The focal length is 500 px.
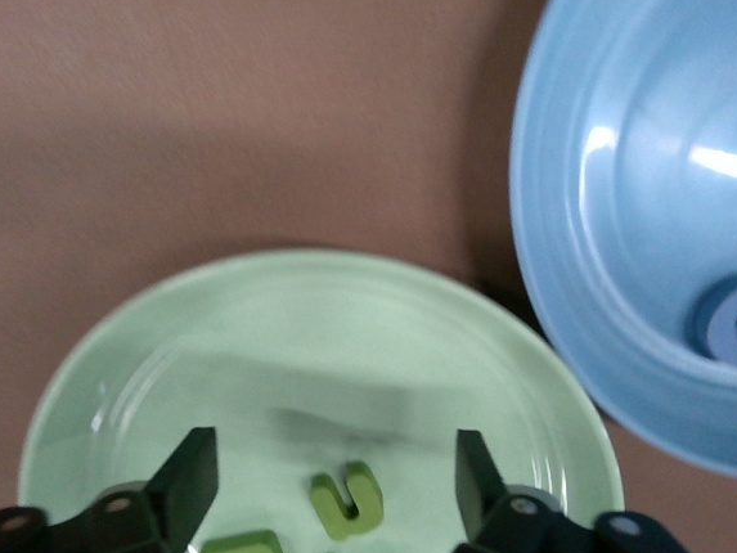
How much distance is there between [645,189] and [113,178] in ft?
0.560

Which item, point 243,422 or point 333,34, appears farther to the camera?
point 243,422

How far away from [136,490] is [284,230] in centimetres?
8.7

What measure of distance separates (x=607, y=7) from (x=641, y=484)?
0.536 feet

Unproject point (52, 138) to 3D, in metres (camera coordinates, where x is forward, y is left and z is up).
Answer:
(0.162, 0.104, 0.045)

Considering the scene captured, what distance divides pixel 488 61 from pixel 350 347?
10.2 centimetres

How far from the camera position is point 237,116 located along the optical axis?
15.9cm

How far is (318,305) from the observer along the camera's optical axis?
164 mm

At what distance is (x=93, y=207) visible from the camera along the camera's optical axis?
0.546 feet

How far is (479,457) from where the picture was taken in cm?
13.4

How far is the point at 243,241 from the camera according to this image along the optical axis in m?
0.168

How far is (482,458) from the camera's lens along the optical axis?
5.30 inches

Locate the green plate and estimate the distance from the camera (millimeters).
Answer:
[272, 297], 161 millimeters

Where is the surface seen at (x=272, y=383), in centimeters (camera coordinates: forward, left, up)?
(17.4, 3.4, -3.7)

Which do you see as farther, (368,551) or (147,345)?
(368,551)

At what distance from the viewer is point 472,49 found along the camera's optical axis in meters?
0.153

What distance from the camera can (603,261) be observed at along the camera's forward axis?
0.156 m

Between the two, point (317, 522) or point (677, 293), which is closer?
point (677, 293)
